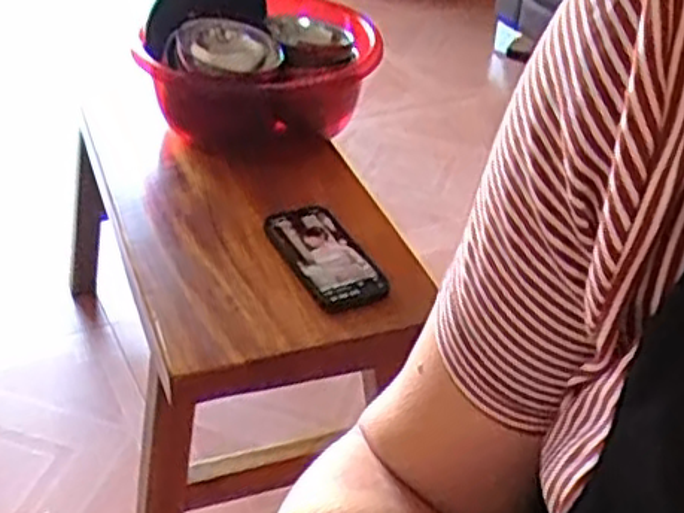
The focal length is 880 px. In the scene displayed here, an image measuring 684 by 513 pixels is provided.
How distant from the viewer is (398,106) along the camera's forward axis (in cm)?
236.2

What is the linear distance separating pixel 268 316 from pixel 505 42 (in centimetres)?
208.7

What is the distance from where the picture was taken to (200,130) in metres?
1.11

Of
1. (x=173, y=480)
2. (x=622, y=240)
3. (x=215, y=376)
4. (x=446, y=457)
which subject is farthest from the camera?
(x=173, y=480)

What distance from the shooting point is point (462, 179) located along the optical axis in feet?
6.81

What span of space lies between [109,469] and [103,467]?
0.042 ft

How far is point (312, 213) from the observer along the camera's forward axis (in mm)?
1025

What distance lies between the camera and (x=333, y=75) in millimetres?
1094

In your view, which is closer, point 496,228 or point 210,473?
point 496,228

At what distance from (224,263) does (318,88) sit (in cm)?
26.8

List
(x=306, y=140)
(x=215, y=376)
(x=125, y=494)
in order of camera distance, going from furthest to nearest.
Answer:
(x=125, y=494) → (x=306, y=140) → (x=215, y=376)

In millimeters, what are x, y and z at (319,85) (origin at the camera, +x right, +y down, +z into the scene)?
(-27, -209, 1076)

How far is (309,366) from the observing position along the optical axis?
0.86 meters

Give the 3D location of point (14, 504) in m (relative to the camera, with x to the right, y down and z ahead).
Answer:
(-0.457, 0.346, 1.217)

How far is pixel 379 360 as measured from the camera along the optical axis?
0.90 m

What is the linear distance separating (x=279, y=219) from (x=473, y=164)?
50.28 inches

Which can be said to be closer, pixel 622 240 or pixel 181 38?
pixel 622 240

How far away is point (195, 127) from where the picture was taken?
1.11m

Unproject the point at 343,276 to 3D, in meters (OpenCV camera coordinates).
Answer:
(0.002, 0.021, 0.925)

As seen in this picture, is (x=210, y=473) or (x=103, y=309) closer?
(x=210, y=473)

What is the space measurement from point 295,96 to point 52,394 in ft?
2.15

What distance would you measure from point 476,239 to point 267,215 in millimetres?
697

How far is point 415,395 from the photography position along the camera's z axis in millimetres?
364
